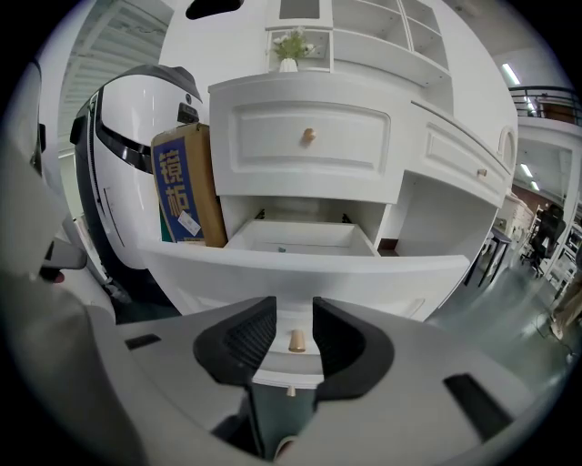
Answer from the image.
camera range to point (260, 158) - 23 cm
greater camera distance (the drawer at (299, 265), point (239, 334)) - The drawer at (299, 265)
estimated depth of point (395, 296) - 10 cm
3D distance between the drawer at (299, 265) and point (239, 334) - 6 cm
shallower of point (232, 298) and point (343, 189) - Point (232, 298)
distance from point (395, 296) to point (232, 298) - 15 cm
point (195, 145) camera range - 21 cm
